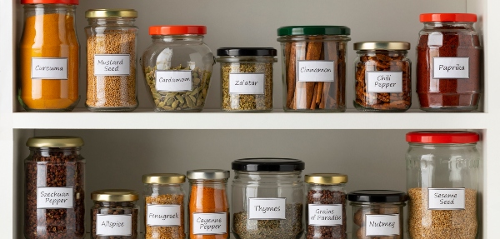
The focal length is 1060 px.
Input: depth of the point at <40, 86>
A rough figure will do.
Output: Measured from the camera, the point at <40, 86> is 118 centimetres away.
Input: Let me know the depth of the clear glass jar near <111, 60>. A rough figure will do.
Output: The distance between the lens and the clear glass jar near <111, 60> is 118 centimetres.
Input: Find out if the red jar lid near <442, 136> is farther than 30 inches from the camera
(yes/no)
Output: Yes
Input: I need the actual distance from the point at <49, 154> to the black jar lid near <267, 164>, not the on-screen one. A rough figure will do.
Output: The point at <49, 154> and the black jar lid near <267, 164> are 25 centimetres apart.
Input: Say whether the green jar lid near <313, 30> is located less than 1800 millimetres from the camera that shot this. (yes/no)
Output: Yes
